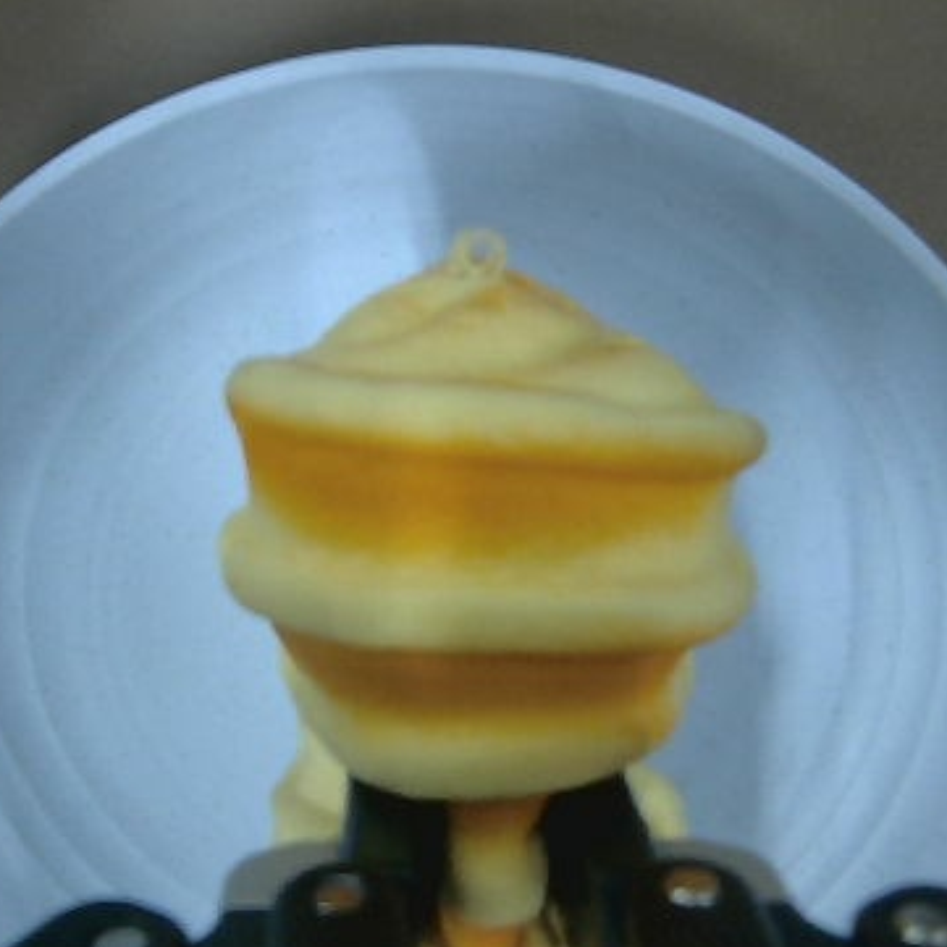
Q: Is the plate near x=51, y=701 inside 20 cm of the manipulator's finger tips?
A: yes
